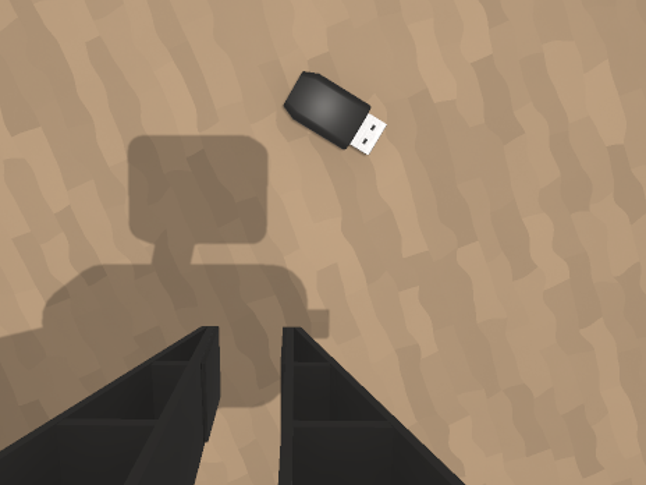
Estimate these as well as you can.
Query: I need to line up with the plug at (333, 113). How far sideways?
[a] 2.5 centimetres to the left [b] 2.5 centimetres to the right
Result: [b]
Query: From the wrist cam's point of view, where is point (497, 31) relative to the gripper's aim, horizontally and vertically?
[a] 9.1 centimetres to the right, then 8.9 centimetres down [b] 9.1 centimetres to the left, then 8.9 centimetres up [c] 9.1 centimetres to the left, then 8.9 centimetres down [d] 9.1 centimetres to the right, then 8.9 centimetres up
Result: [d]
Query: What's the approach distance from the fingertips to the plug at (333, 113)?
[a] 10.0 centimetres [b] 23.0 centimetres [c] 34.9 centimetres [d] 15.2 centimetres
Result: [a]
